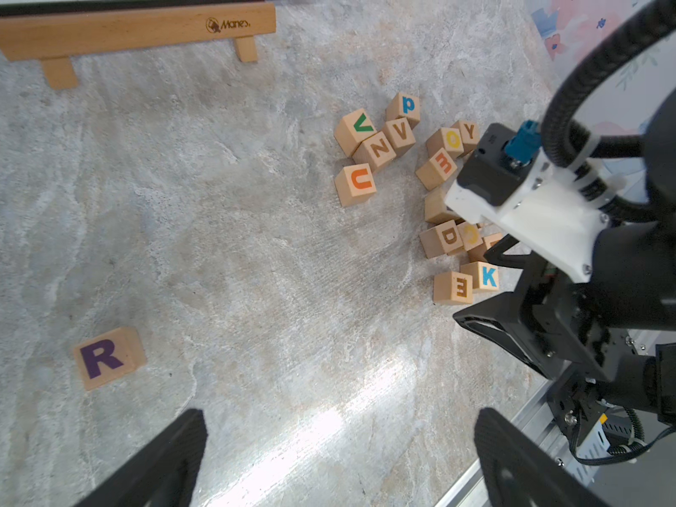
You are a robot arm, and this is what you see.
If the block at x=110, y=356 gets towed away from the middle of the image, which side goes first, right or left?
left
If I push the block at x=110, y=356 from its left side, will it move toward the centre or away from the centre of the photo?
toward the centre
